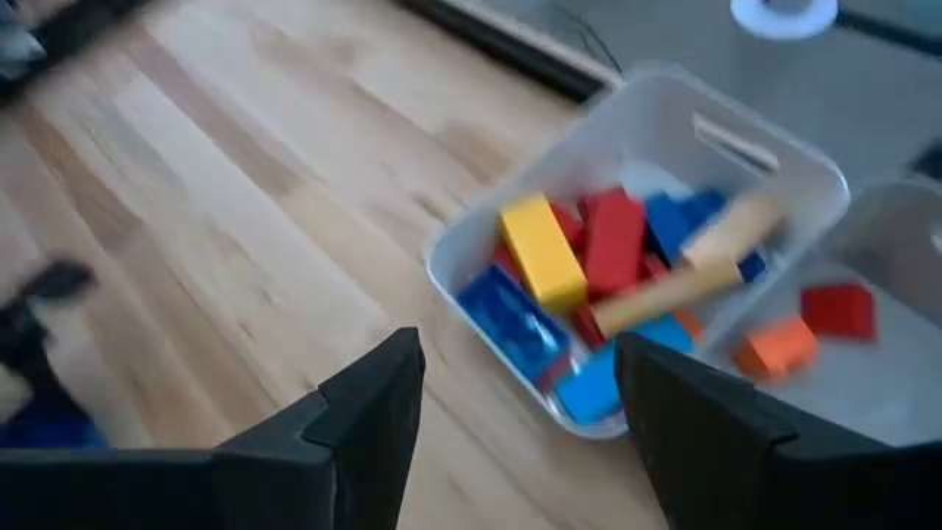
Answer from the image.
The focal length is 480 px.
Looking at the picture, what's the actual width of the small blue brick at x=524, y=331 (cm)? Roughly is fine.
3 cm.
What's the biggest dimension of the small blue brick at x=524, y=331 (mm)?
64 mm.
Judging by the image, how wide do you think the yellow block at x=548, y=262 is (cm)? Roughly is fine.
3 cm.
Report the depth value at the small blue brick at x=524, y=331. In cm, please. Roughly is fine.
26 cm.
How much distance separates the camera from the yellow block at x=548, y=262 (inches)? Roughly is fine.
11 in.
